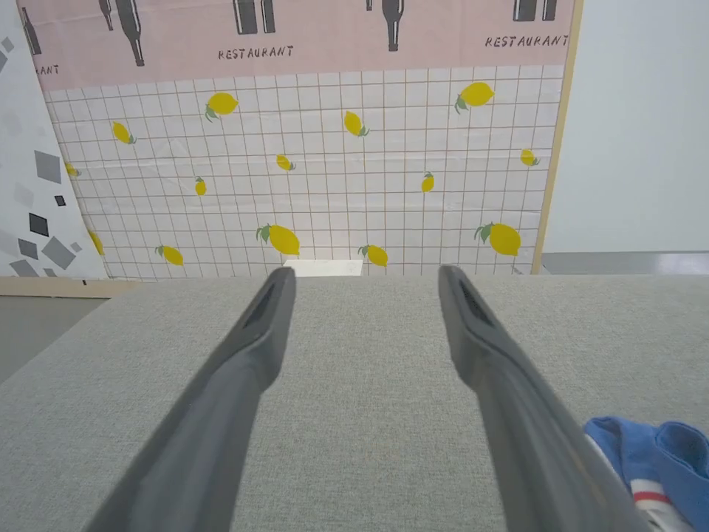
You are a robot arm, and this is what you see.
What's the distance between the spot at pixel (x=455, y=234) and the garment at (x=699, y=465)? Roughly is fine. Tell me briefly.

Estimated: 0.82 m.

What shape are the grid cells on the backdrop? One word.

Square

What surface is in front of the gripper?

It is a flat, grey, finely textured surface.

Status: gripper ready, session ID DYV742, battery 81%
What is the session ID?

The session ID is DYV742.

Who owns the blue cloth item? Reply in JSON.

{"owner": null, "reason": "cannot tell from the photo"}

